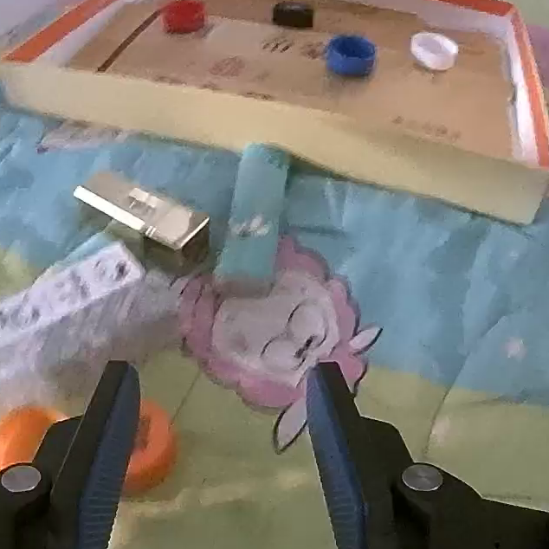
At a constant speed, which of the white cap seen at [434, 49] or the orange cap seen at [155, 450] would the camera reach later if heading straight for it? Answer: the white cap
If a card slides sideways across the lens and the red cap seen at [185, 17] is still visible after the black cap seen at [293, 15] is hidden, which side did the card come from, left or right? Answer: right
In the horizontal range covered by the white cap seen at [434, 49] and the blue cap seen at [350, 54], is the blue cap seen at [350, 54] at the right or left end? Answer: left
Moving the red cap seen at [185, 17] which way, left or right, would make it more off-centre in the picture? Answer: left
